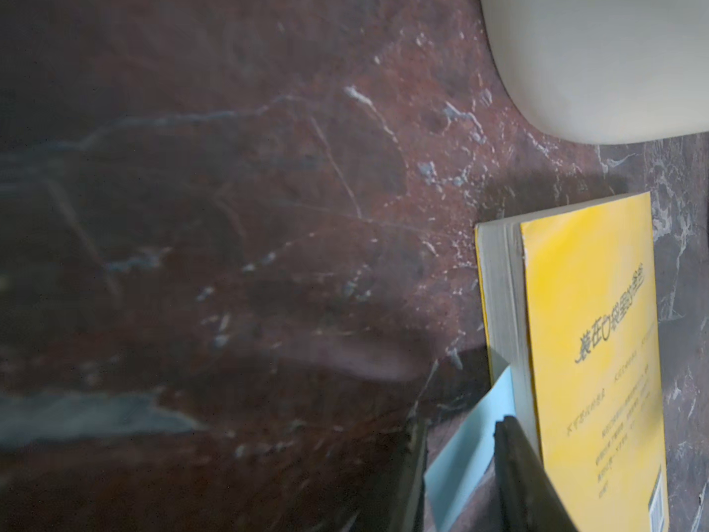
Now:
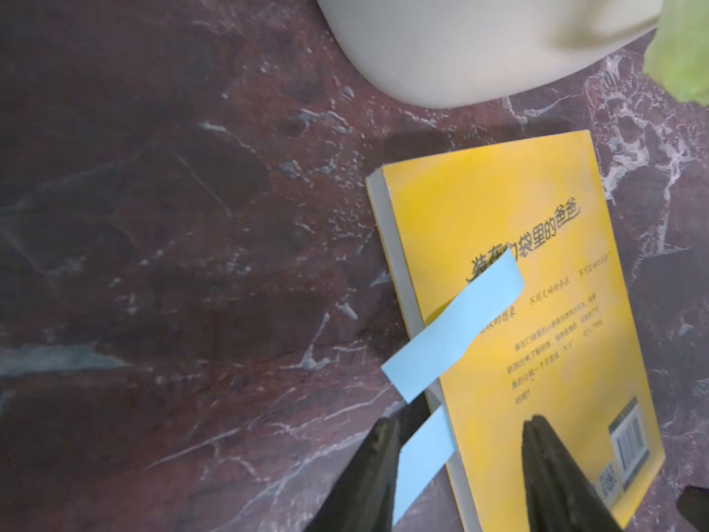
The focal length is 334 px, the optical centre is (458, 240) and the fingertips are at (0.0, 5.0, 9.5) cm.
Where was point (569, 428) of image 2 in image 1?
[627, 510]
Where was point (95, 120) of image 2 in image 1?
[224, 43]
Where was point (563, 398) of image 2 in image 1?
[626, 484]
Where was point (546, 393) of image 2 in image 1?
[617, 481]
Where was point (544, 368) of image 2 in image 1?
[618, 453]
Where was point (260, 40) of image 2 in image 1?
[420, 5]
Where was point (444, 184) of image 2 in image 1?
[568, 246]
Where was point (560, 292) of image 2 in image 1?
[631, 366]
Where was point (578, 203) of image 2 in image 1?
[643, 270]
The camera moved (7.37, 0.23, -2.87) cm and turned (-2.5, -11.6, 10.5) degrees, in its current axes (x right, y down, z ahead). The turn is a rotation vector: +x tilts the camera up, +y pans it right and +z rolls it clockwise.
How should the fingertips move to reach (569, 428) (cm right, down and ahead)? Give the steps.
In image 1: (627, 510)
Lens distortion: small
With the camera's turn undone = (627, 510) rotated by (2.5, 11.6, -10.5) degrees = (769, 480)
Shift in x = 769 - 569 = 200 px
Pixels from centre = 769 - 458 = 311 px
Depth = (focal length * move right - pixels from centre * move ahead) / shift = (334 * 7.37 - 311 * (-2.87)) / 200 = (2461.58 - (-892.57)) / 200 = 3354.15 / 200 = 16.8 cm
Right of the camera ≈ 5.6 cm
Down from the camera ≈ 8.9 cm
From the fingertips = (right, down, depth) - fingertips = (5.6, 8.9, 16.8) - (0.0, 5.0, 9.5) = (5.6, 3.9, 7.3) cm
Between the fingers? no
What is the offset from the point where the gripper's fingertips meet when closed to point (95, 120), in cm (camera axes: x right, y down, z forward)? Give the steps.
In image 1: (224, 43)
Lens distortion: small
With the camera's turn undone = (224, 43) rotated by (2.5, 11.6, -10.5) degrees = (281, 84)
Shift in x = 281 - 95 = 186 px
Pixels from centre = 281 - 458 = -177 px
Depth = (focal length * move right - pixels from centre * move ahead) / shift = (334 * 7.37 - (-177) * (-2.87)) / 186 = (2461.58 - 507.99) / 186 = 1953.59 / 186 = 10.5 cm
Right of the camera ≈ -11.5 cm
Down from the camera ≈ -3.6 cm
From the fingertips = (right, down, depth) - fingertips = (-11.5, -3.6, 10.5) - (0.0, 5.0, 9.5) = (-11.5, -8.6, 1.0) cm
Between the fingers? no
